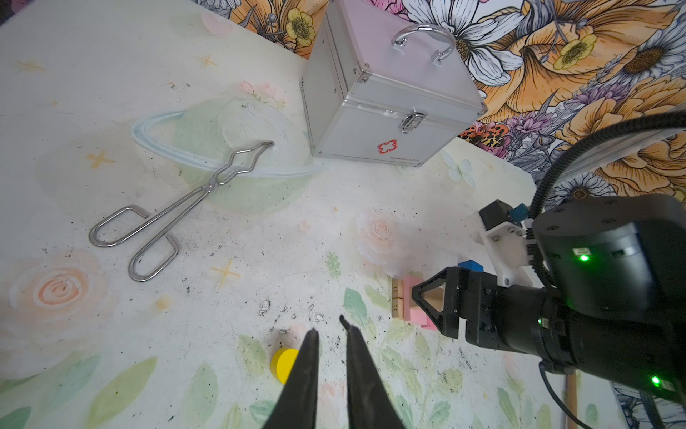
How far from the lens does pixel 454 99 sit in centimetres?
35.3

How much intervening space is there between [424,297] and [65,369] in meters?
0.357

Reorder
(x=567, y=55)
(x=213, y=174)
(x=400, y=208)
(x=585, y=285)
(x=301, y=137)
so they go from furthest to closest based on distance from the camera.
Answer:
(x=567, y=55)
(x=400, y=208)
(x=301, y=137)
(x=213, y=174)
(x=585, y=285)

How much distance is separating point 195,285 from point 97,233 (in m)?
0.106

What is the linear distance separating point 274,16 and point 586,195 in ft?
3.048

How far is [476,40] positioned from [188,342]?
0.644 meters

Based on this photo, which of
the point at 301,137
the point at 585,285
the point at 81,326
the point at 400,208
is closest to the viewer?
the point at 585,285

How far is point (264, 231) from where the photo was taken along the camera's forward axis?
0.321 metres

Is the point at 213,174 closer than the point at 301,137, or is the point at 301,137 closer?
the point at 213,174

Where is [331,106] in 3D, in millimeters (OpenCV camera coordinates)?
(-4, -133, 343)

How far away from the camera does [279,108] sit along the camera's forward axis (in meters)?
0.419

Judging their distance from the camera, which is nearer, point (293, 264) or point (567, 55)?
point (293, 264)

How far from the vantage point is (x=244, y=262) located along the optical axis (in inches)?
11.61

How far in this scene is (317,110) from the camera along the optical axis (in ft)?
1.279

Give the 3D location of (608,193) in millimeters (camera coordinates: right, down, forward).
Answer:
(751, -34, 658)

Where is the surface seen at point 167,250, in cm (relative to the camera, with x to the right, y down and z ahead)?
(-18.4, 4.5, 26.5)

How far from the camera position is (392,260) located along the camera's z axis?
39.1cm

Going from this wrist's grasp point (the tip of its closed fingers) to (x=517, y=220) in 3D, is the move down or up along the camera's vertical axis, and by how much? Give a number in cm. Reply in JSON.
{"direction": "up", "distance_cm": 3.7}

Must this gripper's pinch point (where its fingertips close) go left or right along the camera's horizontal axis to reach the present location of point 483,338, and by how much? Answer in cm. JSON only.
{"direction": "right", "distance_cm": 14.2}

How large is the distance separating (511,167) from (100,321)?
2.985 ft

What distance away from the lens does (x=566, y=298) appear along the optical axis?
0.175 meters

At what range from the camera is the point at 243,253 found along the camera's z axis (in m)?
0.298

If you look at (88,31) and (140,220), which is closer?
(140,220)

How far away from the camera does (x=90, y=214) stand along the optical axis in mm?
249

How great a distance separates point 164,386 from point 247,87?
15.36 inches

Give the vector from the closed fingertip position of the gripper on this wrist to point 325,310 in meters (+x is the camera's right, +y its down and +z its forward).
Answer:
(-0.011, 0.075, 0.219)

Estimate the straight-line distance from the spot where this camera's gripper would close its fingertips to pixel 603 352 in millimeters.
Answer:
209
